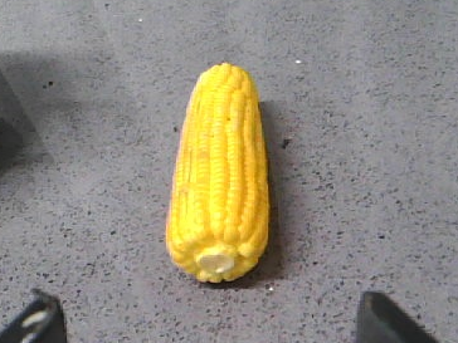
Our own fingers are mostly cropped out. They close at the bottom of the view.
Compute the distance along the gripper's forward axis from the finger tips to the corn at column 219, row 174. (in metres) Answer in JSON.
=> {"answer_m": 0.184}
